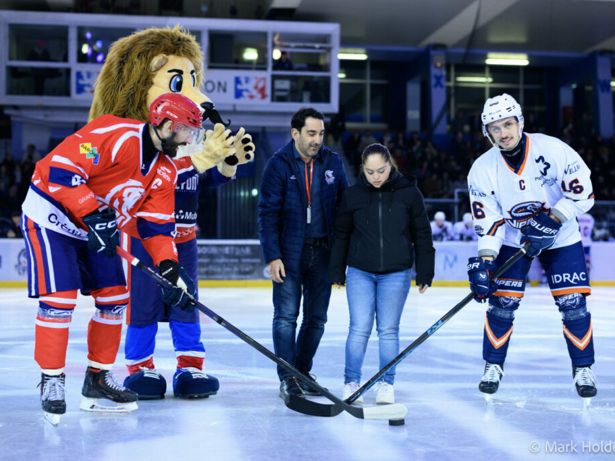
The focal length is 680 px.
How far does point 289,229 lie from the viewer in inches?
140

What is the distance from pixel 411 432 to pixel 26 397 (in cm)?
191

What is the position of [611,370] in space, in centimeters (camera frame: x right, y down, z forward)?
(183, 84, 411)

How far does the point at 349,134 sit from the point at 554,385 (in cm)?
1416

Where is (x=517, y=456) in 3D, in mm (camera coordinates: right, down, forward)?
(755, 813, 2457)

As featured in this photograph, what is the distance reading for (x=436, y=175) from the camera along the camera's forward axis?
14.5m

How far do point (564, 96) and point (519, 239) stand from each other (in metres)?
19.9

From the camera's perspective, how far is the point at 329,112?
50.5 feet

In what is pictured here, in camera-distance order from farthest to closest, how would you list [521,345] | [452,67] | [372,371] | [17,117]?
[452,67] > [17,117] > [521,345] > [372,371]

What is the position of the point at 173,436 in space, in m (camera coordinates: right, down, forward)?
(-0.54, 0.82, 2.73)

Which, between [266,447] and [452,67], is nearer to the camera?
[266,447]

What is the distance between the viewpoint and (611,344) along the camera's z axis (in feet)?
16.9

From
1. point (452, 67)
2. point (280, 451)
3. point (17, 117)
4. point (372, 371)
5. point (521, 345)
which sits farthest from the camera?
point (452, 67)

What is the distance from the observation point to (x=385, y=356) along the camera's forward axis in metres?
3.31

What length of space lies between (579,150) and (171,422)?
15.7 m

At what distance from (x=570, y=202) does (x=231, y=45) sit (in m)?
12.9

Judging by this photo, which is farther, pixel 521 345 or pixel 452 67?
pixel 452 67

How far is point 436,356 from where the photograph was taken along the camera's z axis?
15.3 feet

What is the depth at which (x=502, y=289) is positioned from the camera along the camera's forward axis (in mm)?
3454

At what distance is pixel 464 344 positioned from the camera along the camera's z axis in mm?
5159

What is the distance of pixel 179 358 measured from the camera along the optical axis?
3563 millimetres

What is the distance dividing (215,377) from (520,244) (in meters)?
1.72
